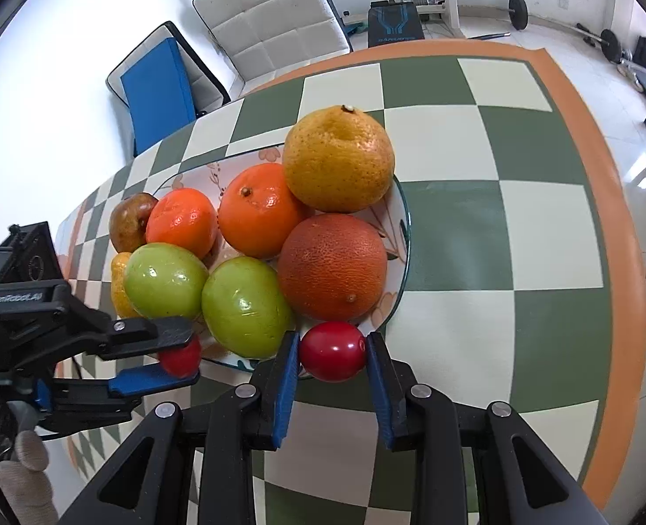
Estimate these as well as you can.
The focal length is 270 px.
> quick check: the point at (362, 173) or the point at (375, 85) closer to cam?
The point at (362, 173).
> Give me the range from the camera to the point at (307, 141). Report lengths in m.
0.112 m.
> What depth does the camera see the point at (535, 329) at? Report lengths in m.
0.121 m.
